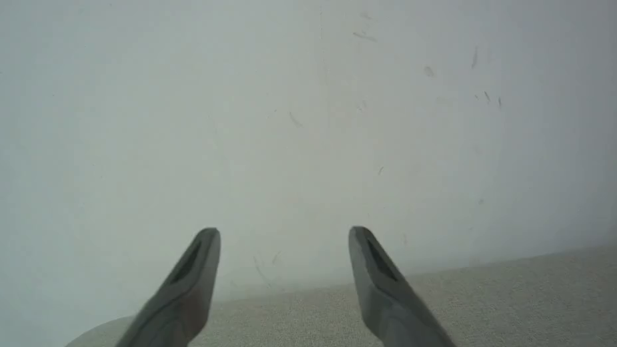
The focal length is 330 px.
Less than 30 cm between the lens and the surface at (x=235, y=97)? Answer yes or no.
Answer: no
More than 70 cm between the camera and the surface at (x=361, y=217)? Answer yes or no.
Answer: no
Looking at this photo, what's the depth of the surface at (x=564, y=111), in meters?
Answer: 0.490
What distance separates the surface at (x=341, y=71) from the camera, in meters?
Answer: 0.479
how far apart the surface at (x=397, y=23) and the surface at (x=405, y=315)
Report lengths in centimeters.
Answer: 46.5
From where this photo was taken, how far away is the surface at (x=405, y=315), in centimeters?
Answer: 7.0
